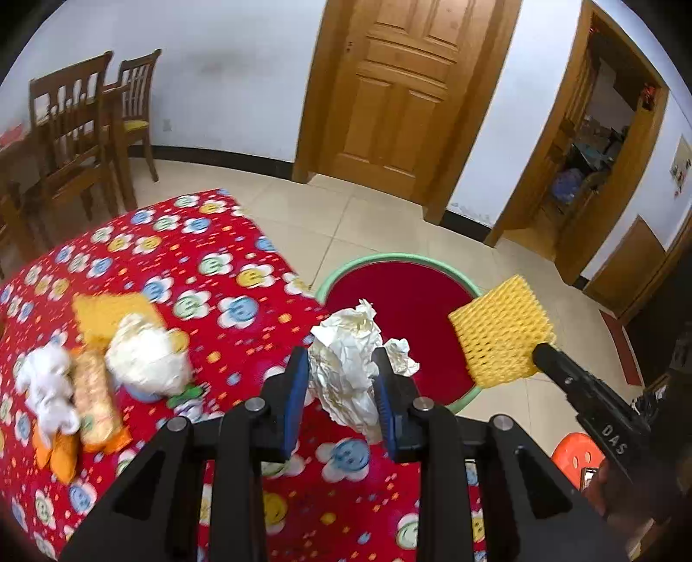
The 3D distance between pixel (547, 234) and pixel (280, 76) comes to 106 in.
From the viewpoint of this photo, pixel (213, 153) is 61 in away.
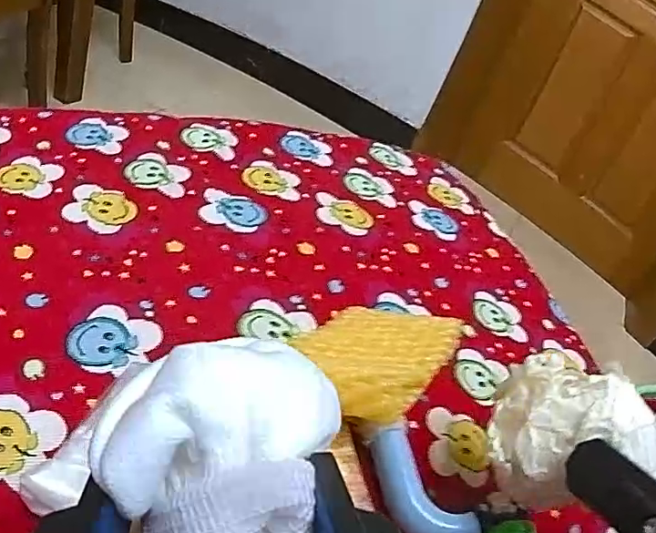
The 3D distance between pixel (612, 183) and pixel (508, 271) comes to 61 in.
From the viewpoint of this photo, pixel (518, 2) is 59 in away.
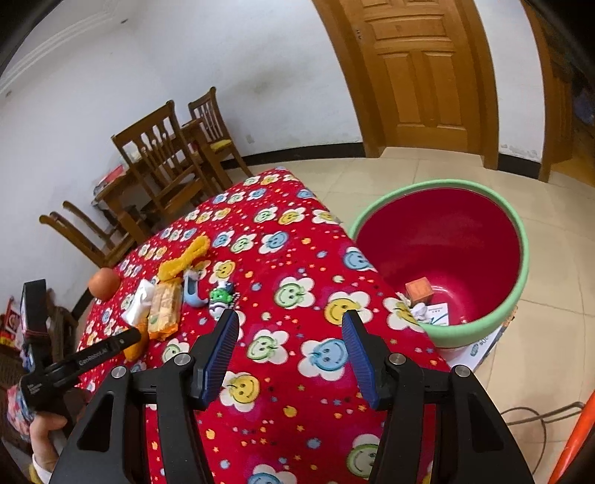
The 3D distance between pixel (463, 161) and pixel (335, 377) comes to 65 in.
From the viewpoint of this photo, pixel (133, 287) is 14 in away.
